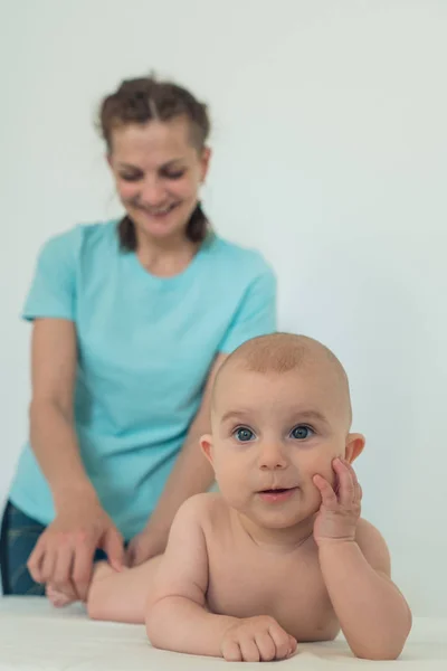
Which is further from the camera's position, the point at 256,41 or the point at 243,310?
the point at 256,41

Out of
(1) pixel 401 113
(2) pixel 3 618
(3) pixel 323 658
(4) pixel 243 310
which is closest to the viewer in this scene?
(3) pixel 323 658

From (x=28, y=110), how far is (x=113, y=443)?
0.98 meters

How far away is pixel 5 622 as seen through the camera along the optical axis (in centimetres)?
114

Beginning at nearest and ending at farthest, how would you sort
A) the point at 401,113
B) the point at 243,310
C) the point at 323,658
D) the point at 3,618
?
the point at 323,658, the point at 3,618, the point at 243,310, the point at 401,113

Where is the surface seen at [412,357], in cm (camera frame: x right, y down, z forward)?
(40, 5, 193)

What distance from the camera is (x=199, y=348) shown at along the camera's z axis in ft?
5.44

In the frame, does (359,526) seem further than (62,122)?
No

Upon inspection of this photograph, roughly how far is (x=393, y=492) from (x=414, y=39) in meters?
0.99

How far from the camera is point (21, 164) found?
2.22 metres

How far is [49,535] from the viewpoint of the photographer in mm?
1400

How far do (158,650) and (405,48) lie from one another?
152cm

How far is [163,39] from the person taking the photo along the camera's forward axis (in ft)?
7.18

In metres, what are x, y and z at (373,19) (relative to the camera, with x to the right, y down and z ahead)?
(0.34, -0.71, 2.05)

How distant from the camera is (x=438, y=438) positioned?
189cm

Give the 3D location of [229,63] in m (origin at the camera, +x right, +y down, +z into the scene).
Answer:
(0.01, -0.64, 2.14)

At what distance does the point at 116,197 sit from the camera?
7.11 feet

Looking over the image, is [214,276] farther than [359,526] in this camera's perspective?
Yes

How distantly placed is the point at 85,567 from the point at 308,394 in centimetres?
60

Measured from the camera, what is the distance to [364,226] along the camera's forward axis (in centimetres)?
200

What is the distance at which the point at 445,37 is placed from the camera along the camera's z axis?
6.54ft

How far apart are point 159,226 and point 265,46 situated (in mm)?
689

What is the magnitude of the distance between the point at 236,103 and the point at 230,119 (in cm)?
4
